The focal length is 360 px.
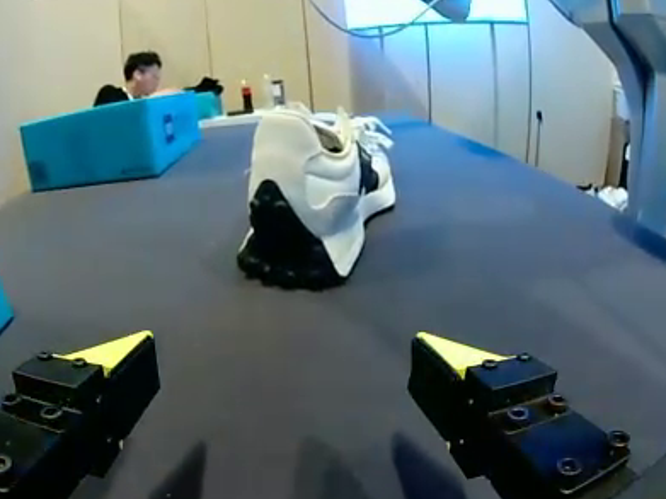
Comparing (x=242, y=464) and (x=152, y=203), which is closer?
(x=242, y=464)

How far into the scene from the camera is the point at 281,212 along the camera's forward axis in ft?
0.769

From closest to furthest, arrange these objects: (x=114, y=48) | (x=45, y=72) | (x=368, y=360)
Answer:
(x=368, y=360) < (x=45, y=72) < (x=114, y=48)

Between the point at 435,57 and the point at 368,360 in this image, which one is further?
the point at 435,57

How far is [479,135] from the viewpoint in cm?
226.1

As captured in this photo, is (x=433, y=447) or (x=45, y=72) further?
(x=45, y=72)

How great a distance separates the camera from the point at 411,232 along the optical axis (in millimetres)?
338

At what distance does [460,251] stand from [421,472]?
0.681ft

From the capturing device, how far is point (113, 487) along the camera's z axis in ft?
0.361

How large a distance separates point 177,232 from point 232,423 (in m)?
0.251

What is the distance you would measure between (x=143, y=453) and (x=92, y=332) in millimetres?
113

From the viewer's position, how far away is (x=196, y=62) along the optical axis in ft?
7.520

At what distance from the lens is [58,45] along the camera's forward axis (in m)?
1.737

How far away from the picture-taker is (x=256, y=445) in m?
0.144

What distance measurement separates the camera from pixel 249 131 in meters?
0.958

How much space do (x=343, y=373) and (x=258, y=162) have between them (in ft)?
0.477

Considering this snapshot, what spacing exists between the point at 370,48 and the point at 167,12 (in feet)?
5.261

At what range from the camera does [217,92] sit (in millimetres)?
1960

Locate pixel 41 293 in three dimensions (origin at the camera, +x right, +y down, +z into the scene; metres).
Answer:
(-0.247, 0.048, 0.236)

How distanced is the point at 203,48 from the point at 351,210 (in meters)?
2.614

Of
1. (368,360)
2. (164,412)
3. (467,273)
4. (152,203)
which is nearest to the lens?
(164,412)

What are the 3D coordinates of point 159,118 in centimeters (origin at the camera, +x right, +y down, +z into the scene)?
(-31.1, -23.3, 56.4)

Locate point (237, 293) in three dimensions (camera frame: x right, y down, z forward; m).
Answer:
(-0.069, 0.033, 0.256)
